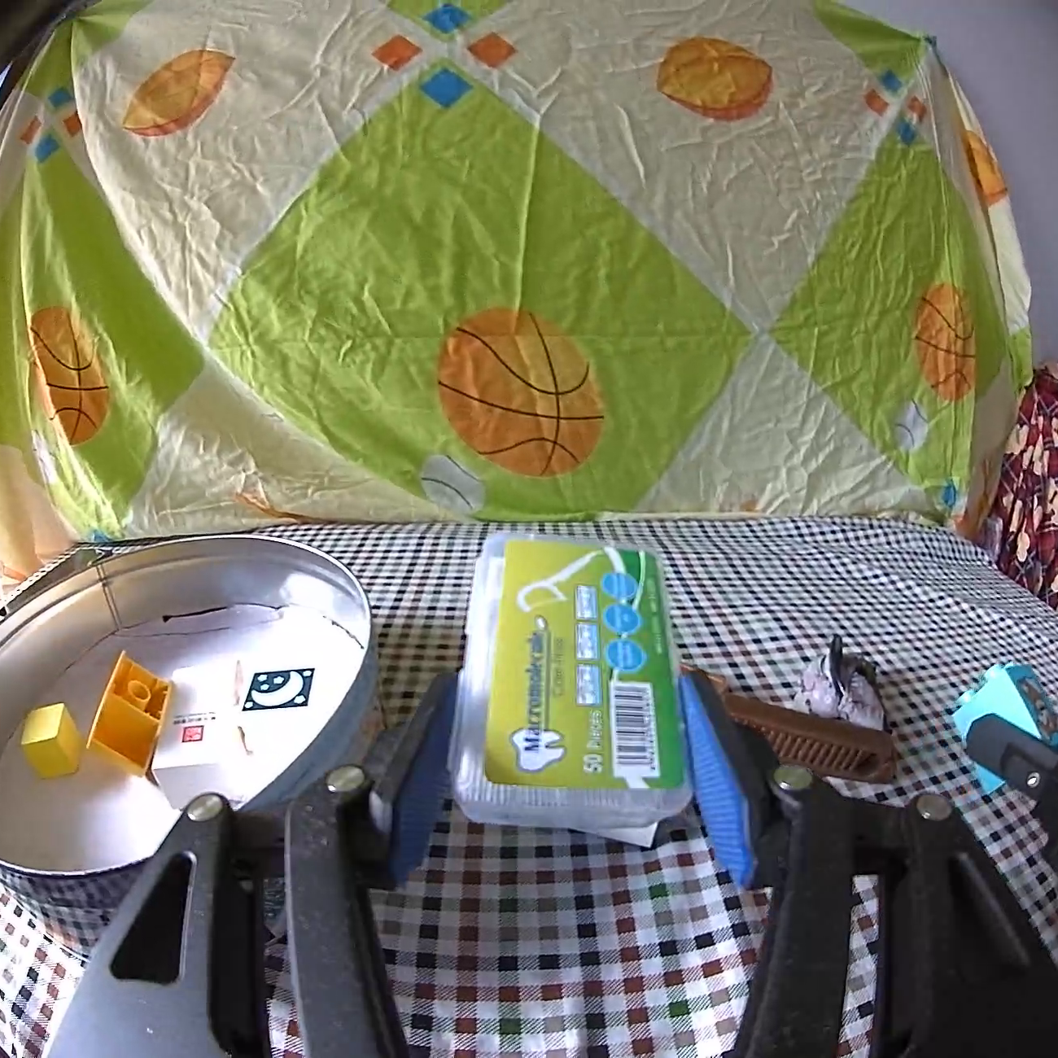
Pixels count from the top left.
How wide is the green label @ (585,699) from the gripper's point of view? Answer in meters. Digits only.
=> 0.043
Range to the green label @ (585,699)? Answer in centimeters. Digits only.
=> 10.7
